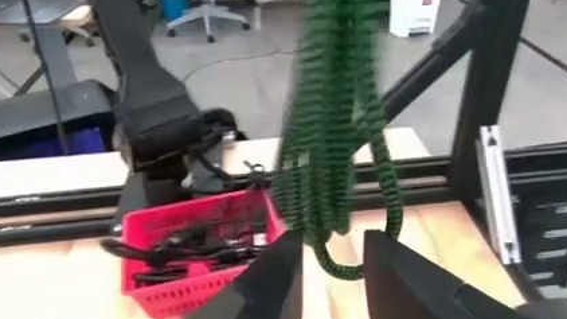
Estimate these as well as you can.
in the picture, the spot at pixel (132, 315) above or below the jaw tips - Below
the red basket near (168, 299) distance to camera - 40 centimeters
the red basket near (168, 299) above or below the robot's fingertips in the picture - Below
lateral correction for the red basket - Left
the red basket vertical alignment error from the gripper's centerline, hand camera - 19 centimeters down
